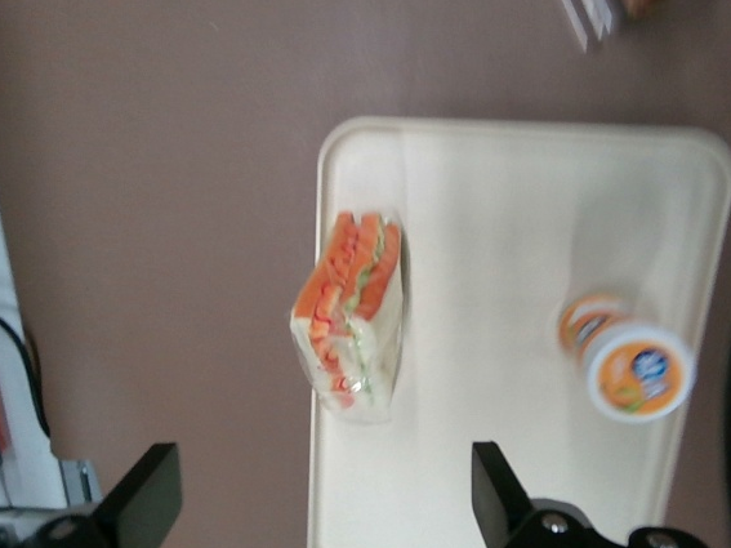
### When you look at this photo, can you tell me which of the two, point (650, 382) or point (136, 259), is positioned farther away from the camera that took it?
Point (136, 259)

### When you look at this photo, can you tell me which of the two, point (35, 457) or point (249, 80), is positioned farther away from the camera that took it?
Point (35, 457)

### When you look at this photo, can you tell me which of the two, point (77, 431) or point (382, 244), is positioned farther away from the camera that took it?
Point (77, 431)

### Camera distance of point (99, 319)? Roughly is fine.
0.40 m

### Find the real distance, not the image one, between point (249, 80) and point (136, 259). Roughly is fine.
0.16 m

